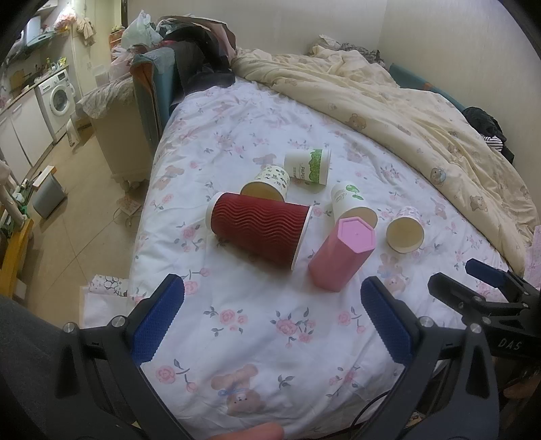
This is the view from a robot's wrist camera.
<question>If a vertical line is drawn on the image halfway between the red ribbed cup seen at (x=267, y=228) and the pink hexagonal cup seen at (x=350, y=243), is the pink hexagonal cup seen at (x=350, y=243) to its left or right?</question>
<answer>right</answer>
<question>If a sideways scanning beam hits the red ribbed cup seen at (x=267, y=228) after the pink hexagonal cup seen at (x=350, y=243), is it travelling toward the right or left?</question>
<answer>left</answer>
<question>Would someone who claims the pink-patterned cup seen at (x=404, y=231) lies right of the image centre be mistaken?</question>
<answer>no</answer>
